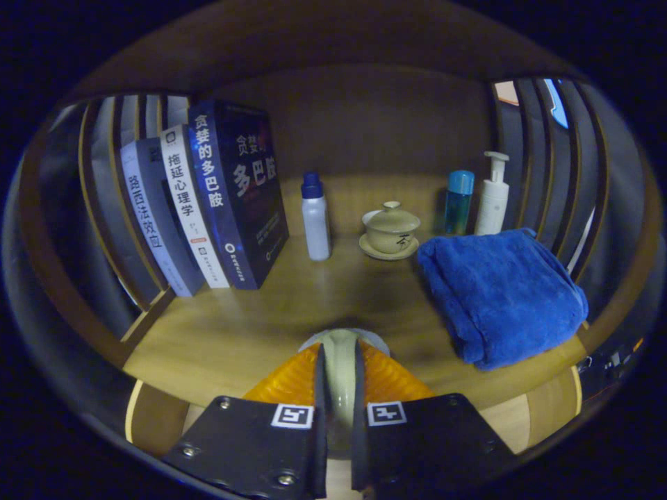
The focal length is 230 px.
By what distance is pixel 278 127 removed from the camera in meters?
0.317

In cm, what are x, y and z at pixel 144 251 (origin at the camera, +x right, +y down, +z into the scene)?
(-24.2, -0.1, 21.5)

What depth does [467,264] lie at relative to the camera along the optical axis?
0.199 m

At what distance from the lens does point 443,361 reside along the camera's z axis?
16.1cm

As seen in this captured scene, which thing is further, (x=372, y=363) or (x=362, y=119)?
(x=362, y=119)

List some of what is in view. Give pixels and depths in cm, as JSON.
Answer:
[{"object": "white pump bottle", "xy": [492, 198], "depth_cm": 27.4}, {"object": "saucer", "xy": [390, 257], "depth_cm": 30.7}, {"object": "folded blue towel", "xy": [501, 295], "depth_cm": 15.6}, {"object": "wooden countertop", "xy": [279, 305], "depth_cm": 25.3}, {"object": "blue cap", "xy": [312, 186], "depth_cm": 28.5}, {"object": "teal bottle", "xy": [458, 201], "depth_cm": 28.3}]

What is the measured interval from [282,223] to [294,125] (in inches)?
7.73

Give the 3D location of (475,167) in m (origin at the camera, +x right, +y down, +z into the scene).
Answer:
(0.255, -0.177, 0.328)

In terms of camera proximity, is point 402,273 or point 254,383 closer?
point 254,383

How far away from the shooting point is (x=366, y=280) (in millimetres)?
284

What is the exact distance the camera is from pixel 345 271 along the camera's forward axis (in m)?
0.307

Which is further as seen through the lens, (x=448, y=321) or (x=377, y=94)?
(x=377, y=94)

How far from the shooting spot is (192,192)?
21.3 cm

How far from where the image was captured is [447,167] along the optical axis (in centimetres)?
33.8

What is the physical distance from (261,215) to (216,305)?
5.91 inches

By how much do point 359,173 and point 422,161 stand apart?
11.1 centimetres

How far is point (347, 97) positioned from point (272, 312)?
1.224 feet

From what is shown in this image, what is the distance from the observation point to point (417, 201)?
37.9 centimetres
